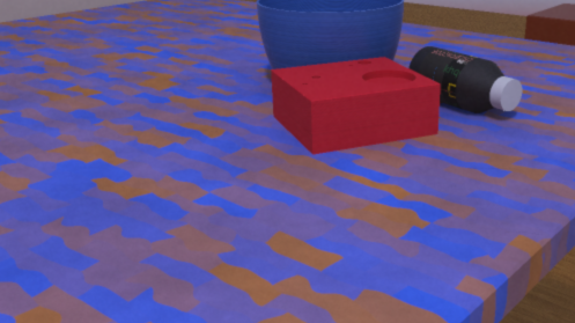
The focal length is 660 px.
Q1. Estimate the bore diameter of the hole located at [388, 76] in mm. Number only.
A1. 48

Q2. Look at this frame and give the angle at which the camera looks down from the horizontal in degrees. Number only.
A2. 22

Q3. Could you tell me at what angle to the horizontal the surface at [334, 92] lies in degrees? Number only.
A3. 1

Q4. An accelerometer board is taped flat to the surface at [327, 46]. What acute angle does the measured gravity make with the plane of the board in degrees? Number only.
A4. 9

